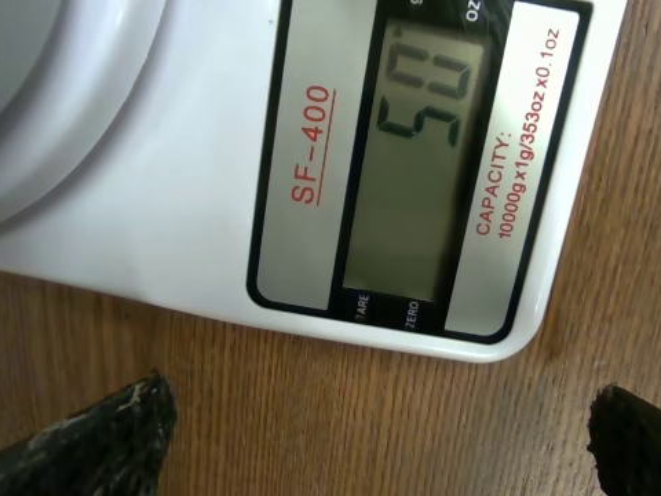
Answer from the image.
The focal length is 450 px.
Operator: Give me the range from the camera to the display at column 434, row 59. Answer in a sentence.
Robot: From the lens, the display at column 434, row 59 is about 83 millimetres away.
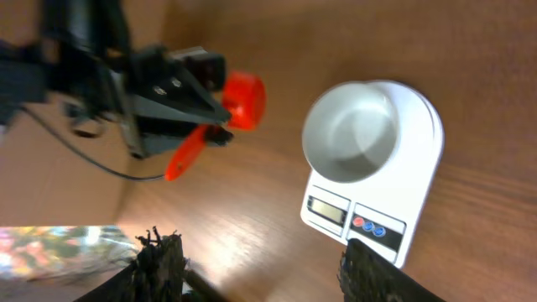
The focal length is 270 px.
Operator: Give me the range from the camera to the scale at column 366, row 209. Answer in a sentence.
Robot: From the lens, the scale at column 366, row 209 is about 354 millimetres away.
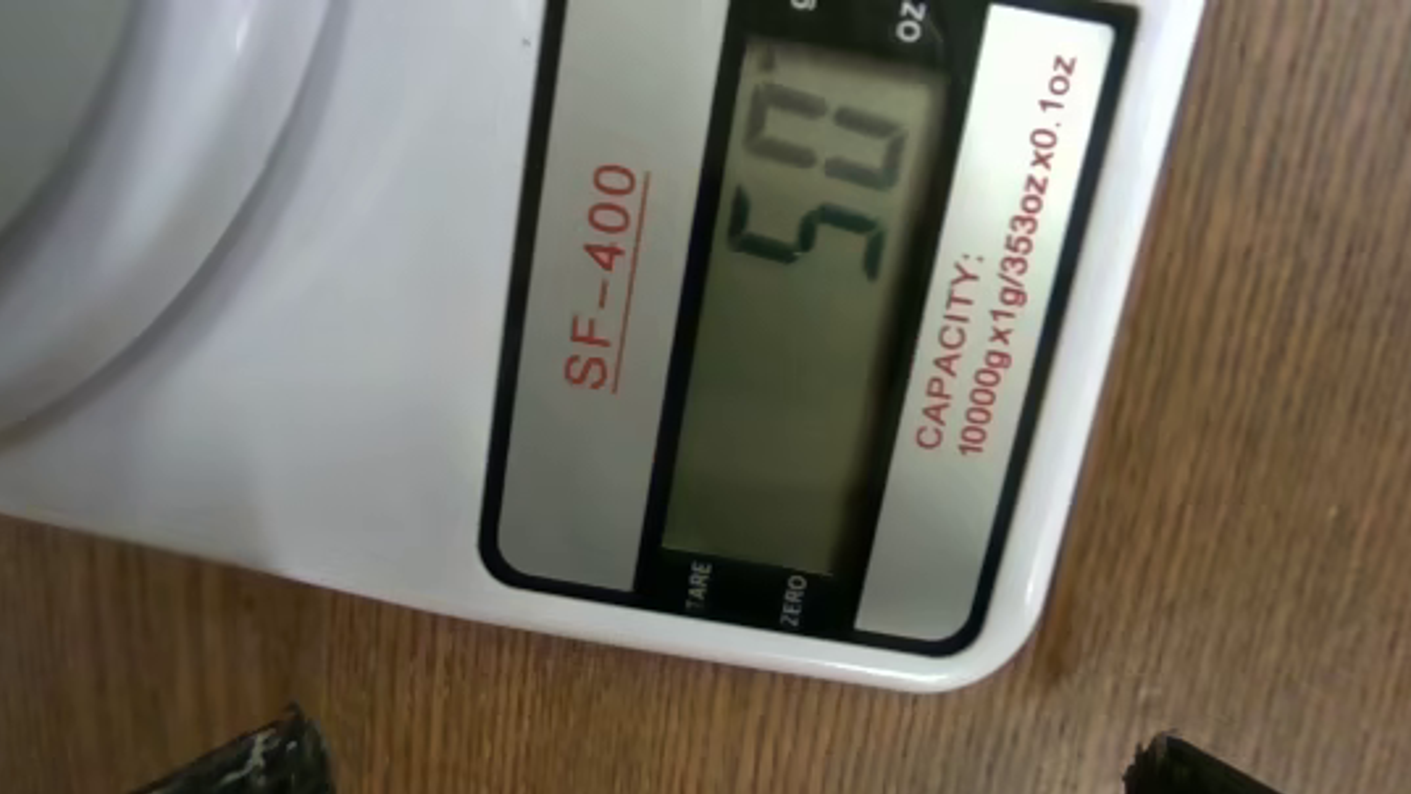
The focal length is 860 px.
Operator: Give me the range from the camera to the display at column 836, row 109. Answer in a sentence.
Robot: From the lens, the display at column 836, row 109 is about 83 millimetres away.
